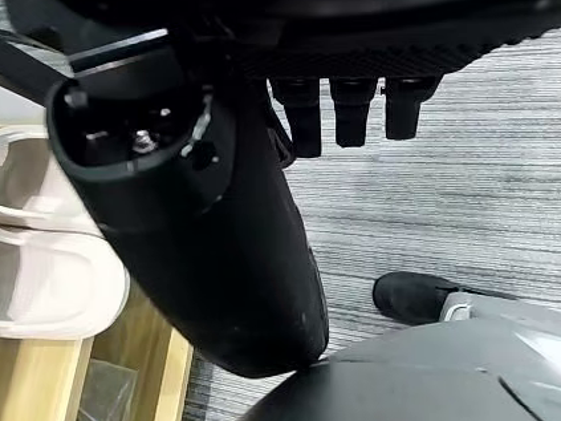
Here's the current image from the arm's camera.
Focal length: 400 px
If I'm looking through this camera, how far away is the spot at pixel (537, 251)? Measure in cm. About 49.3 centimetres.
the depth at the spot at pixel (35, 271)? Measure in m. About 0.379 metres.
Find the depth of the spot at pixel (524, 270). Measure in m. About 0.495 metres.
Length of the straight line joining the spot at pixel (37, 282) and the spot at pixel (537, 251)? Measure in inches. About 21.7 inches.
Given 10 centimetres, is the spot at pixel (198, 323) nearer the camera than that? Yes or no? Yes.
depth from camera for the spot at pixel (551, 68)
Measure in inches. About 20.6 inches.
